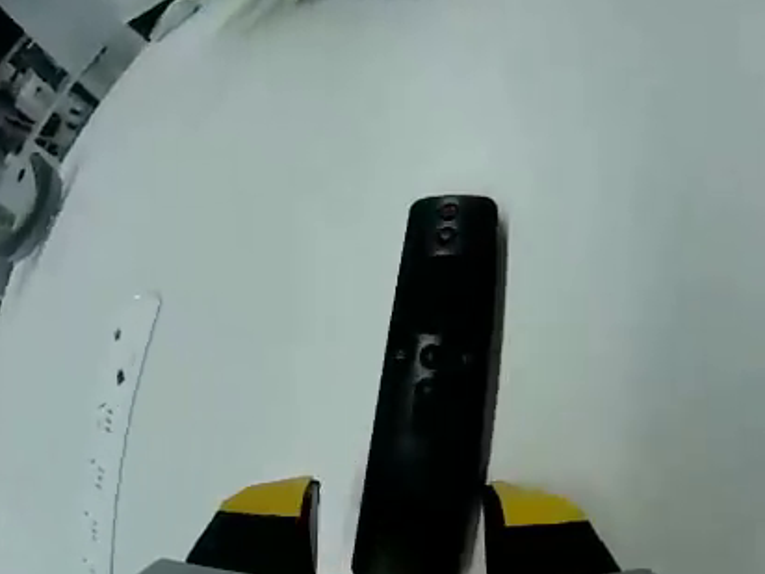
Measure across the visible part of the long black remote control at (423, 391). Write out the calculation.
True size ~ 3.8 cm
Endpoints: (381, 385), (488, 402)
Apparent size = sqrt((488 - 381)**2 + (402 - 385)**2) = 108 px
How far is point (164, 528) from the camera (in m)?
0.16
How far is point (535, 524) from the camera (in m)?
0.08
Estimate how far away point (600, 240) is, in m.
0.15
